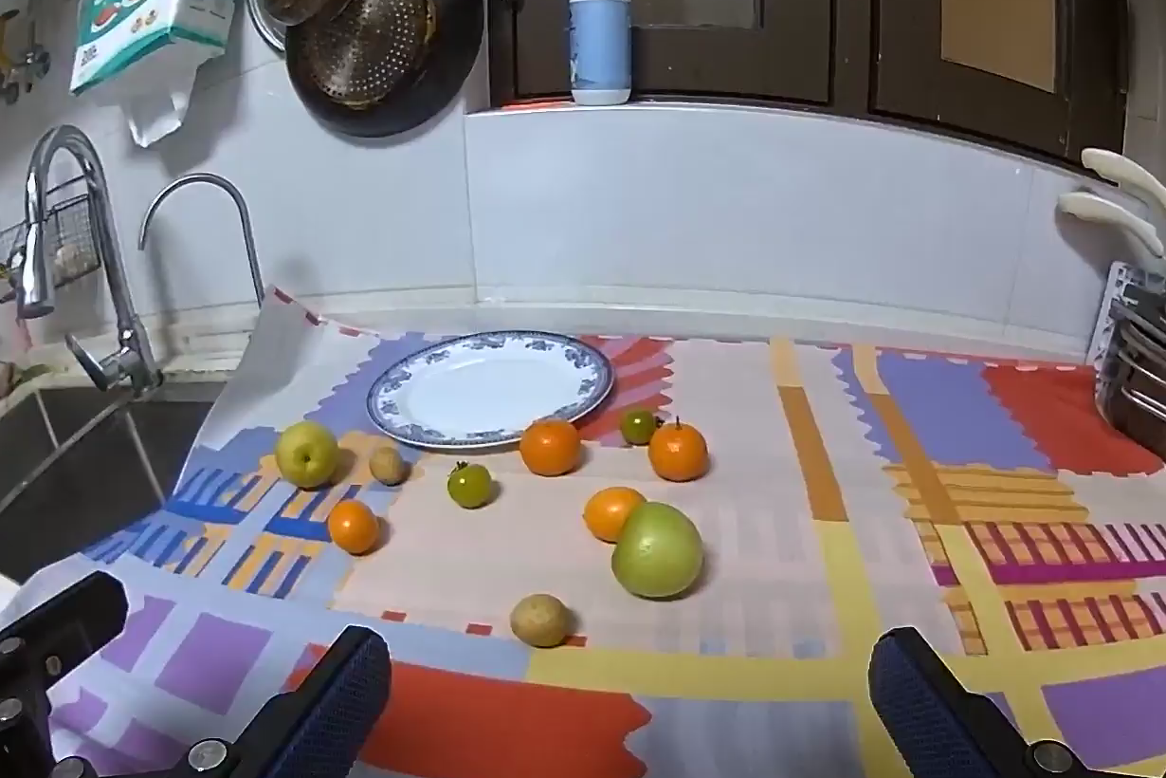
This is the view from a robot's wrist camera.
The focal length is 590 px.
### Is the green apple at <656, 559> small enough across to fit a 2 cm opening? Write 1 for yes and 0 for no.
0

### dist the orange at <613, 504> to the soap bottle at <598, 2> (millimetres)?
449 mm

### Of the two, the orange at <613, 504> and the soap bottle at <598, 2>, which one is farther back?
the soap bottle

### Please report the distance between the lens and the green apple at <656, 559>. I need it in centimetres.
28.1 cm

